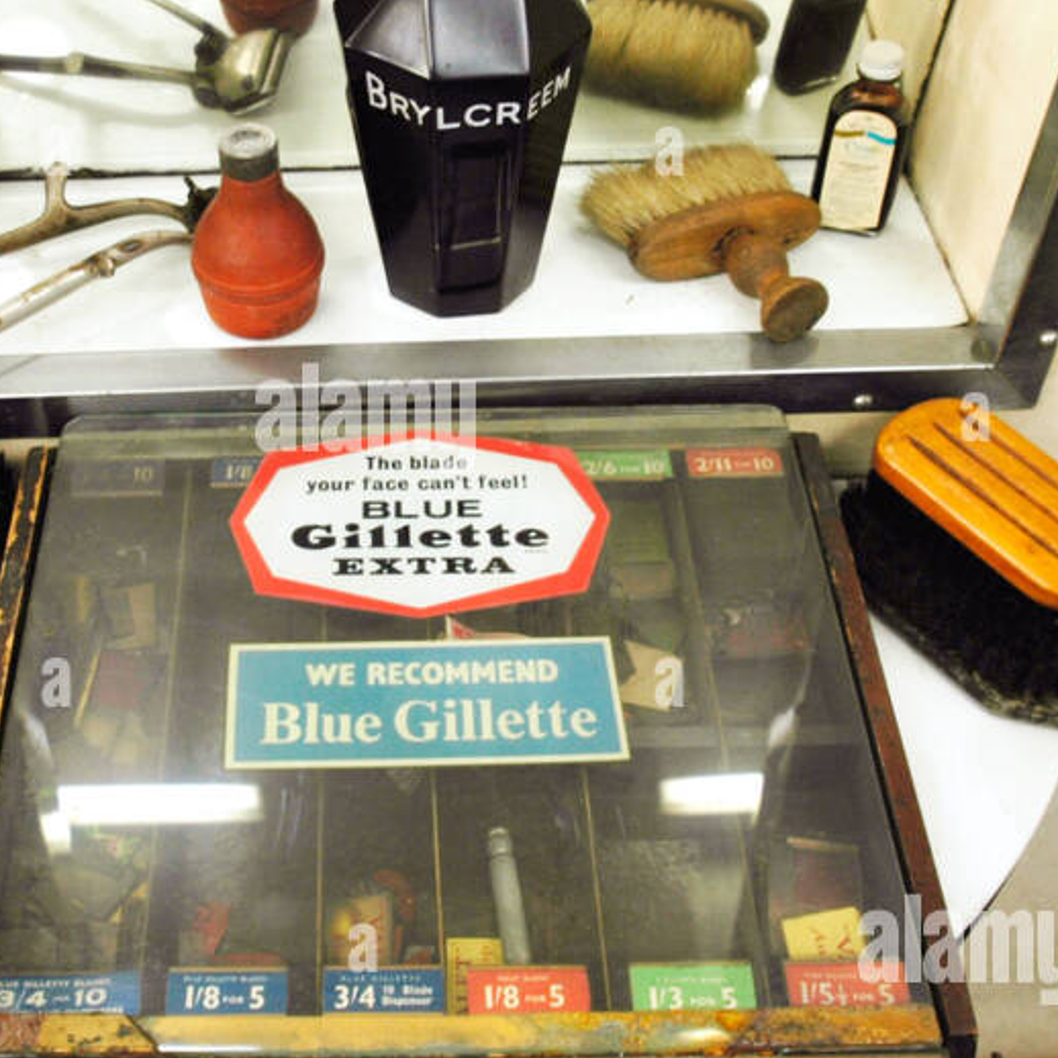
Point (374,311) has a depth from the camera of 760 mm.
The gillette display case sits 640 mm from the camera.
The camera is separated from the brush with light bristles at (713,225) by 750 mm.
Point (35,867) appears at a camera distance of 629 mm.
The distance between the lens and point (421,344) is 744 mm.
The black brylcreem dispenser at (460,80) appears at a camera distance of 668 mm.
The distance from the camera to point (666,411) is 739 mm.
